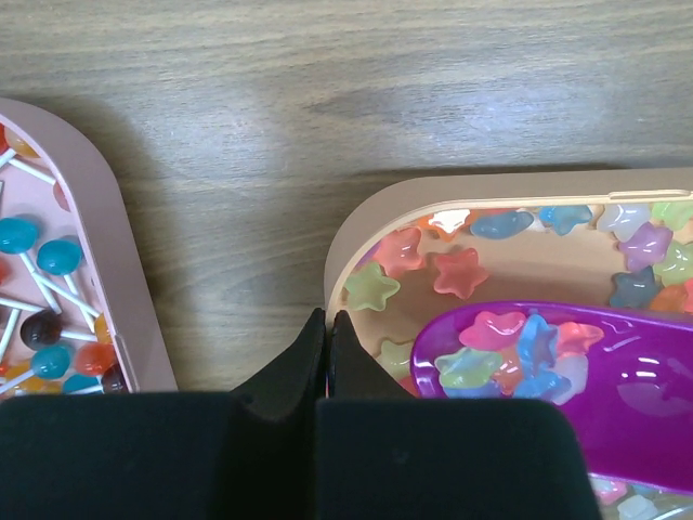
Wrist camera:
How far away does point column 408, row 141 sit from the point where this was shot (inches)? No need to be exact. 7 inches.
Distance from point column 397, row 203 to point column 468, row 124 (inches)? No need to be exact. 2 inches.
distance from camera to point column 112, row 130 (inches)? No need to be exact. 6 inches.
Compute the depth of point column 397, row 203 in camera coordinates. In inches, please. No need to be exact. 6 inches.
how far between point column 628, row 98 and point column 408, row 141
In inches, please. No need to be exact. 4 inches.
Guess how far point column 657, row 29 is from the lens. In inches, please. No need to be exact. 7 inches.
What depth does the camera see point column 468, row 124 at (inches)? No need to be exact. 7 inches.
